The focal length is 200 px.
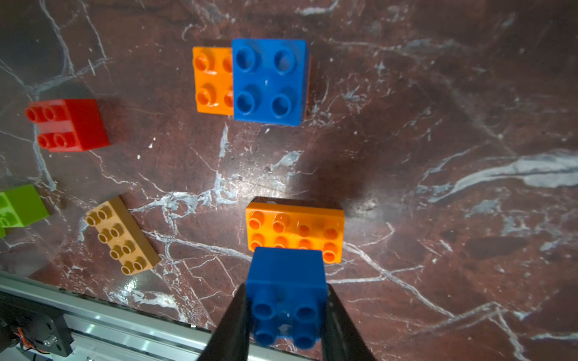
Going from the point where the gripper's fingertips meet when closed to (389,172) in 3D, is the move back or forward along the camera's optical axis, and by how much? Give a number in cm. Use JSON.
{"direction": "forward", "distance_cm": 2.3}

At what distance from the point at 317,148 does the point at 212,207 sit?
88 mm

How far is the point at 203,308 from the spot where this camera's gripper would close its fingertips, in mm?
140

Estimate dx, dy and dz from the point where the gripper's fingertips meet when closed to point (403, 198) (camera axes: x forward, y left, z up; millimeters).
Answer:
(26, -70, 39)

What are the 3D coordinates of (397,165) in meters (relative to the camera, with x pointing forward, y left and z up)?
(0.116, -0.065, 0.006)

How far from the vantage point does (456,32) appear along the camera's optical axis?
3.63 inches

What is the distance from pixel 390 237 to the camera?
13.0 cm

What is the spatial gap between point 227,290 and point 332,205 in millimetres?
119

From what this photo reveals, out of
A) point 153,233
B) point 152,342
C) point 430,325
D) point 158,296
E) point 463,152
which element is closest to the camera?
point 463,152

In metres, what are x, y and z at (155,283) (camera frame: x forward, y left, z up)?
(0.195, 0.124, -0.095)

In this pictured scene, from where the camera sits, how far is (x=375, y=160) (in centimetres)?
11.7

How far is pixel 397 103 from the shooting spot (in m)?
0.106

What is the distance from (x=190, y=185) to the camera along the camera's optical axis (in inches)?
5.94

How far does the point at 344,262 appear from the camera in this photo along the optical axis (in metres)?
0.143

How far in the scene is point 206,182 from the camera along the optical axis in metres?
0.147

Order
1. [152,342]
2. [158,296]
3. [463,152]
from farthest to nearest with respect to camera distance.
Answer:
[152,342] → [158,296] → [463,152]

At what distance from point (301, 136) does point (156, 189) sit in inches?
4.74

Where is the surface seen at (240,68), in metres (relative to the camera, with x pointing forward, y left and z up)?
(0.085, 0.018, 0.043)

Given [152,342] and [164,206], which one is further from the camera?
[152,342]

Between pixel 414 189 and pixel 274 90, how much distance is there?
95 millimetres

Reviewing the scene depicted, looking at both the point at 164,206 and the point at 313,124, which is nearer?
the point at 313,124

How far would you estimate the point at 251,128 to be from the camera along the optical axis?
127 mm

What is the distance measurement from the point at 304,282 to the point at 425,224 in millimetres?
90

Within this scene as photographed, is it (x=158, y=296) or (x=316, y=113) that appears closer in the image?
(x=316, y=113)

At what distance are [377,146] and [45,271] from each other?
0.365 m

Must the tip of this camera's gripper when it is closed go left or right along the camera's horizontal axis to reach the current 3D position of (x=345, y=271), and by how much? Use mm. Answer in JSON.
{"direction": "right", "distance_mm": 43}

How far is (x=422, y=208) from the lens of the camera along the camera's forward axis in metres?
0.120
